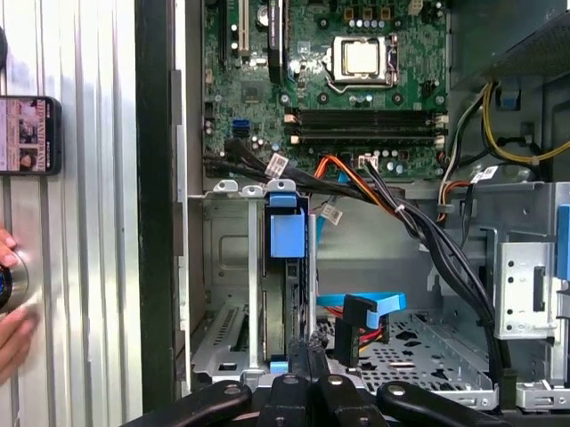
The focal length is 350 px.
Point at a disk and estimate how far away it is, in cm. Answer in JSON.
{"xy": [287, 236], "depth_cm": 21.8}
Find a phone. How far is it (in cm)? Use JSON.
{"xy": [27, 133], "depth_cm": 35.4}
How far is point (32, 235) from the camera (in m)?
0.372
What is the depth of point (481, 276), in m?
0.367
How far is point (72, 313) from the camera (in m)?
0.377
